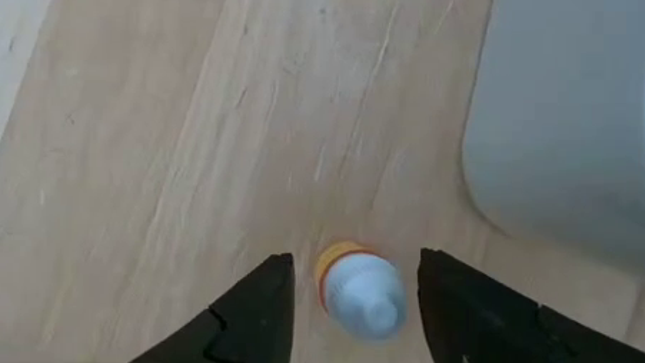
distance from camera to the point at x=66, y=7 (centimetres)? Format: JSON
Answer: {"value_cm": 13.0}
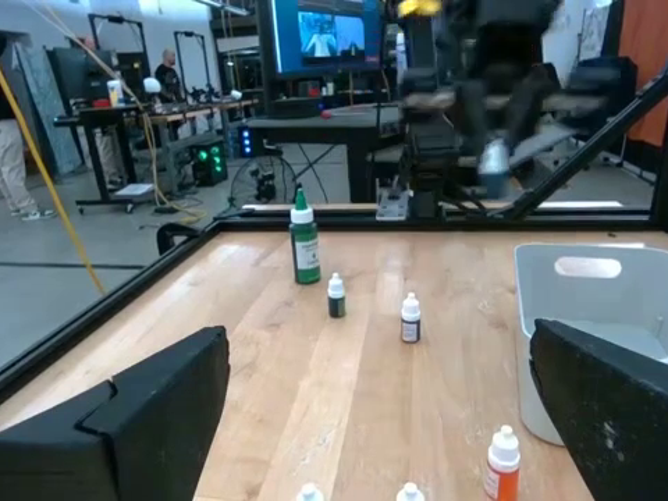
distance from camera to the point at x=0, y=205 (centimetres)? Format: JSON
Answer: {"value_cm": 490.5}
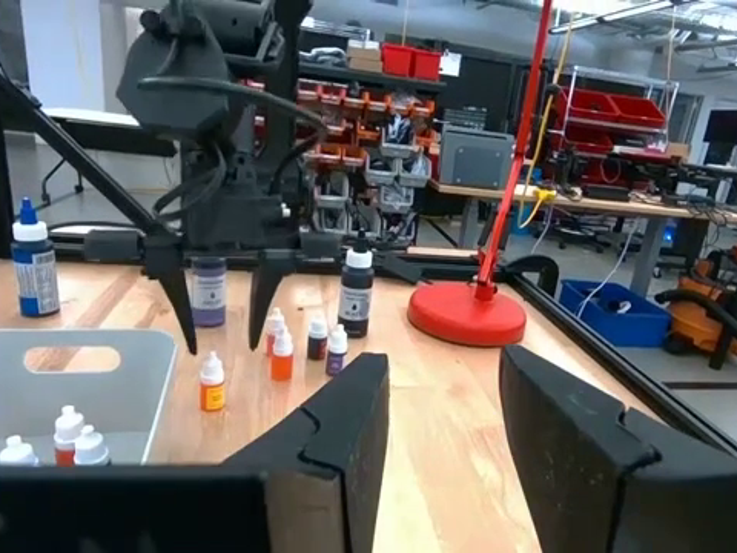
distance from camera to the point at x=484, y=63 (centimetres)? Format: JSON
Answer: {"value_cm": 489.7}
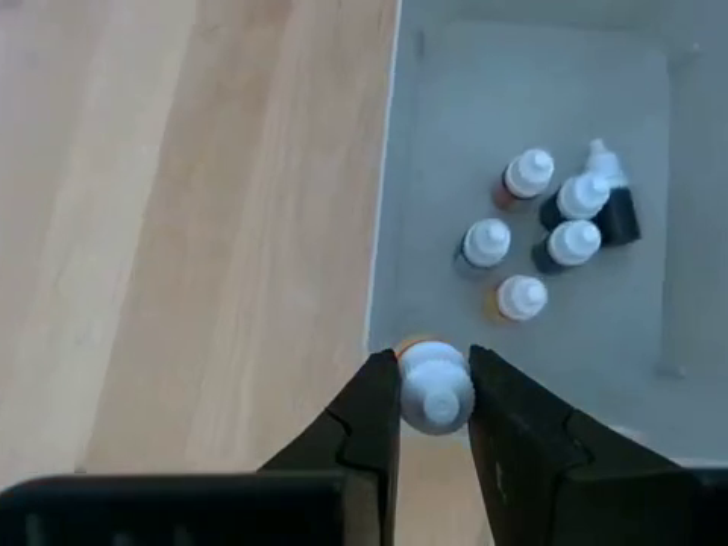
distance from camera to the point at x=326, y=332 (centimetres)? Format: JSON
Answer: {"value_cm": 23.3}
